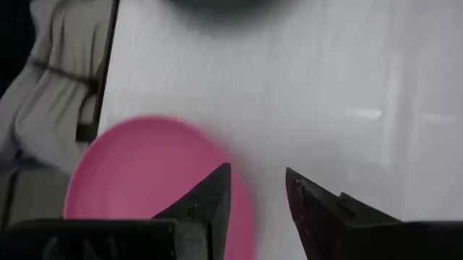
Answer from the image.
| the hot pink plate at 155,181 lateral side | Left. |
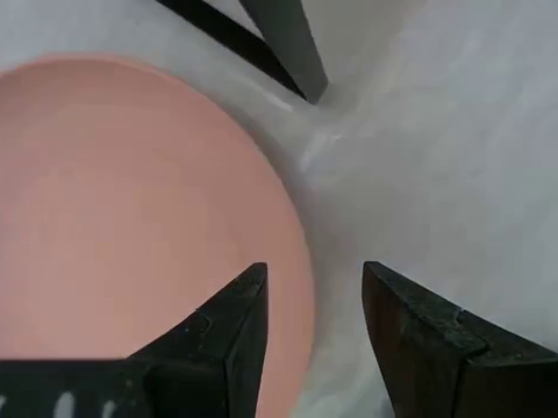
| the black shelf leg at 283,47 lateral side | Left. |
